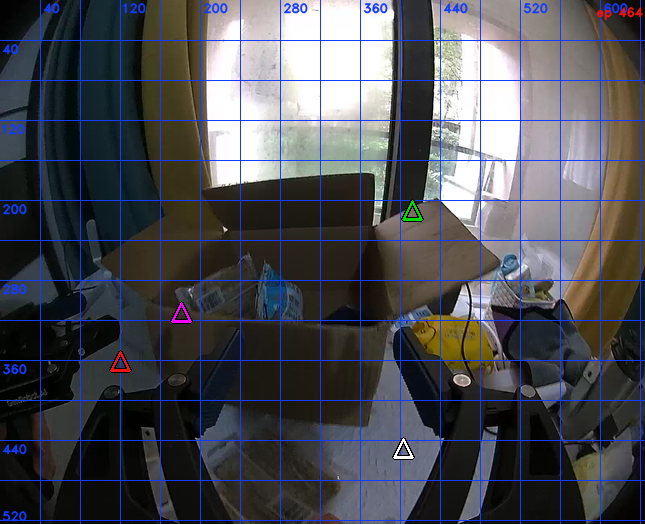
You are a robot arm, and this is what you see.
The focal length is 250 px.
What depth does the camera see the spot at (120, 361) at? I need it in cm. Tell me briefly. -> Roughly 28cm from the viewpoint.
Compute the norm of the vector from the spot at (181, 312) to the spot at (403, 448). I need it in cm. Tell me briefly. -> Roughly 29cm.
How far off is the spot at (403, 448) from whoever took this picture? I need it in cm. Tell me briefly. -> 22cm from the camera.
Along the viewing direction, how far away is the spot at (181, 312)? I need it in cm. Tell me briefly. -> Looks like 23cm.
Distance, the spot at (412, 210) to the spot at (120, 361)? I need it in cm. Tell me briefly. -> Around 52cm.
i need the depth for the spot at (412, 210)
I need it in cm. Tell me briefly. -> Depth: 35cm.
